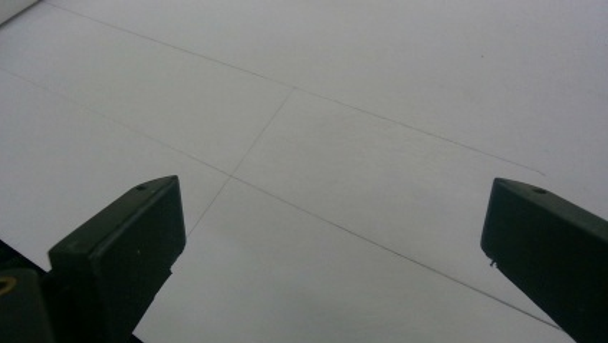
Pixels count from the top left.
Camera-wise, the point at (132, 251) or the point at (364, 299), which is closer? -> the point at (132, 251)
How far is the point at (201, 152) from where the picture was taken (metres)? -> roughly 0.232 m
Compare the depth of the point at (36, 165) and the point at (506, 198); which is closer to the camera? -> the point at (506, 198)
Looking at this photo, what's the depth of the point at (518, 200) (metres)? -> roughly 0.079 m
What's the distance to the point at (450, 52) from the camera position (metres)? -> roughly 0.266 m
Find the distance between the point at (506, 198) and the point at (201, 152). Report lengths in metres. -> roughly 0.199 m
